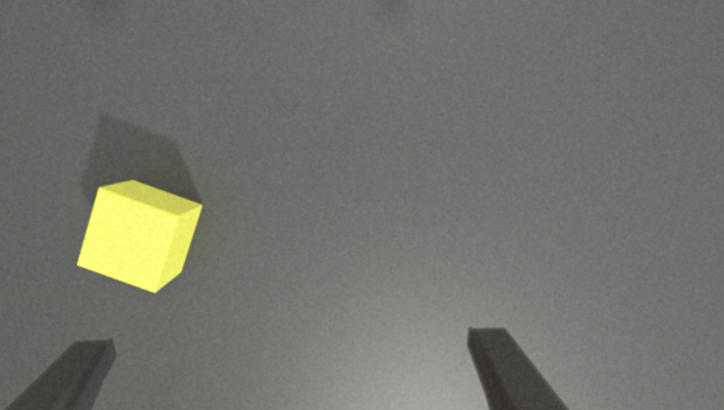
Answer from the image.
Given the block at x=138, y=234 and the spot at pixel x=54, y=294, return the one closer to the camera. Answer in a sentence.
The block at x=138, y=234 sits closer.
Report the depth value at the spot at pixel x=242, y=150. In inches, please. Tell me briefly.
Close to 7.6 inches.
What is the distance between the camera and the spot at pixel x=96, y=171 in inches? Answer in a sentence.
The camera is 7.6 inches from the spot at pixel x=96, y=171.
